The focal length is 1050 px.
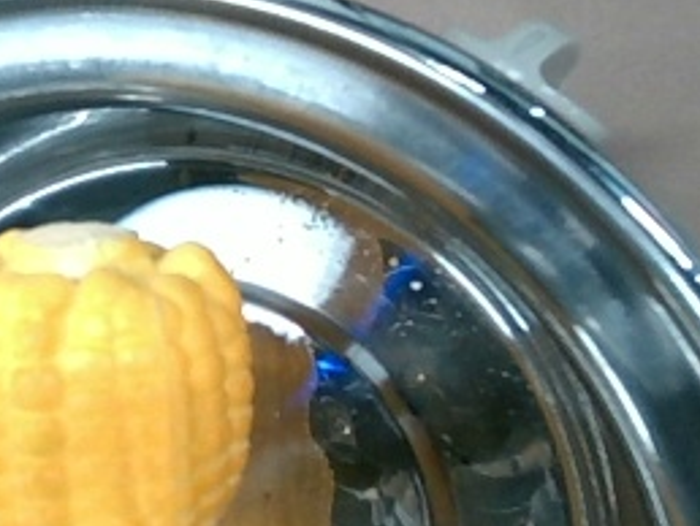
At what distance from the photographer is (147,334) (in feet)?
0.418

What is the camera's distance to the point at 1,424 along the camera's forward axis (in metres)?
0.122

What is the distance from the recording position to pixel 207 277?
5.61 inches

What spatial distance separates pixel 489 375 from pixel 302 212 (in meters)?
0.055

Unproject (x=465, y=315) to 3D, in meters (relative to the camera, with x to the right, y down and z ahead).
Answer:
(0.024, 0.011, 0.240)

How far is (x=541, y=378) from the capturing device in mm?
229

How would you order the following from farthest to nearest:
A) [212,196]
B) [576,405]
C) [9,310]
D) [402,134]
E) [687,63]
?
[687,63], [212,196], [576,405], [402,134], [9,310]

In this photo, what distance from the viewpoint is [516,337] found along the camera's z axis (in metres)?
0.230

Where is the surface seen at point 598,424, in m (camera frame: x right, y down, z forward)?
(0.045, 0.030, 0.207)

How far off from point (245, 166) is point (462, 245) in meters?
0.072

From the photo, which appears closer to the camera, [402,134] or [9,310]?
[9,310]

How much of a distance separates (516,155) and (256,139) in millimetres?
69

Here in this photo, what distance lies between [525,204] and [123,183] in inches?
3.89

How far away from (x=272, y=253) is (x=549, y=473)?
77 mm

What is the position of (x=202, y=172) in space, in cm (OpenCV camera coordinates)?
(-3.3, -2.0, 23.2)

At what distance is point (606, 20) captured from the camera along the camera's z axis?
0.297 m

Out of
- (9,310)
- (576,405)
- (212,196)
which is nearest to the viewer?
(9,310)

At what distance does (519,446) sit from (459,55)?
10.7 centimetres

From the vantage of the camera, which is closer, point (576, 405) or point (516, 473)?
point (576, 405)

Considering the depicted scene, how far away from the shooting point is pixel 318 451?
26.7 cm

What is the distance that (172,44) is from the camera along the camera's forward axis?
169mm

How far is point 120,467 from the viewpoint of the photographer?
12.7 centimetres

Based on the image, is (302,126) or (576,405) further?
(576,405)
